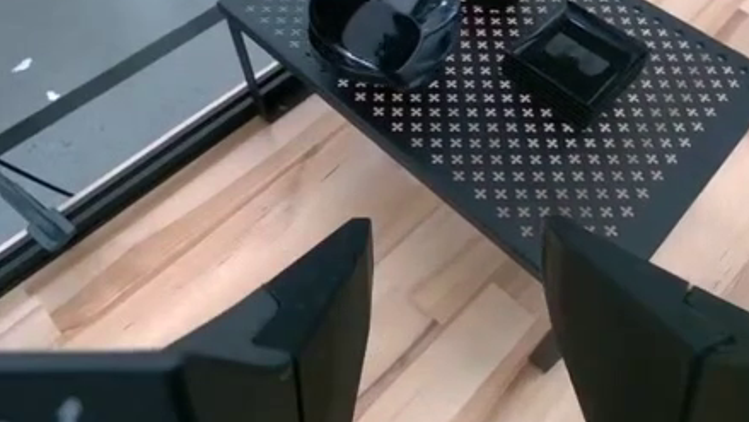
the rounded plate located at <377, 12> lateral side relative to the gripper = left
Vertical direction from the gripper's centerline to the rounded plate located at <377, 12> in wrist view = up
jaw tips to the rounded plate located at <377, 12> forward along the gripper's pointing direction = 0.27 meters
